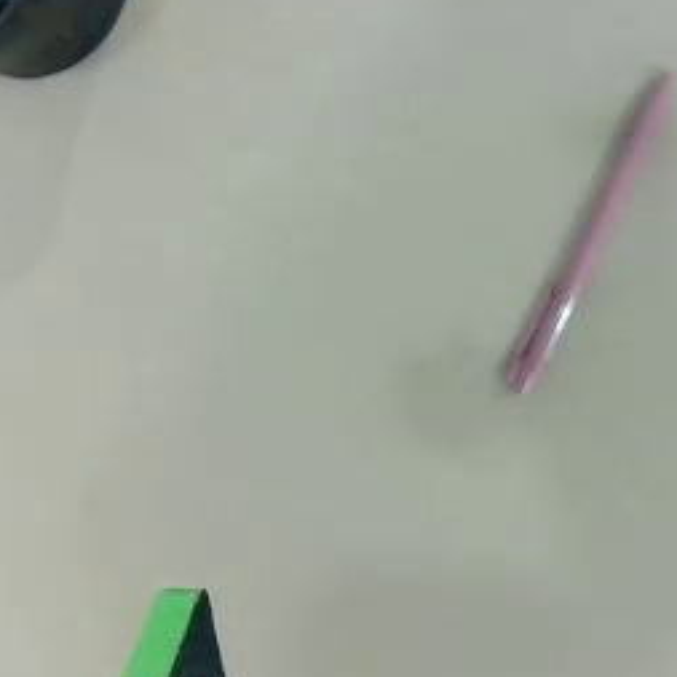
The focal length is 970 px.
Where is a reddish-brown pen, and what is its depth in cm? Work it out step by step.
Location: (584, 234)
Opposite edges: (511, 391), (668, 72)
Size in the image = sqrt((668 - 511)^2 + (391 - 72)^2) = 356 px
True size: about 14.2 cm
Distance from the camera = focal length * true size / size in the image = 970 * 14.2 / 356 = 38.7 cm
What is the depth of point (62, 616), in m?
0.406
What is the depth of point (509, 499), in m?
0.402
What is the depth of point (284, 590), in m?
0.406
